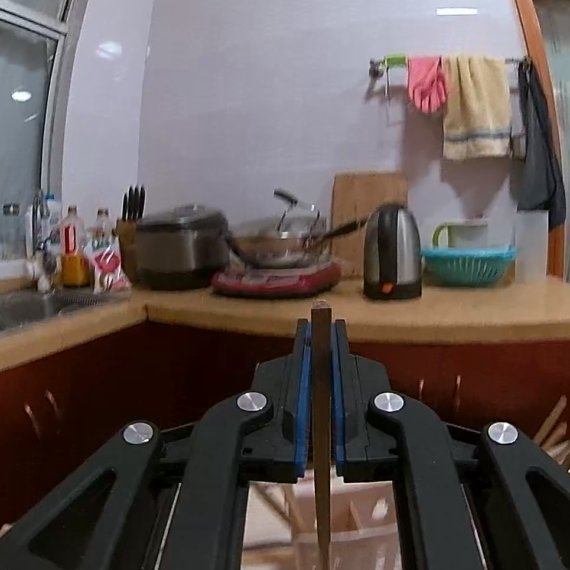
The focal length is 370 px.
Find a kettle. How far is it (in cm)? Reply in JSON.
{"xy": [391, 237], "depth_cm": 81.5}
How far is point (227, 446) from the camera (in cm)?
6.5
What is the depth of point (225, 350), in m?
0.79
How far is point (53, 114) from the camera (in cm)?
111.2
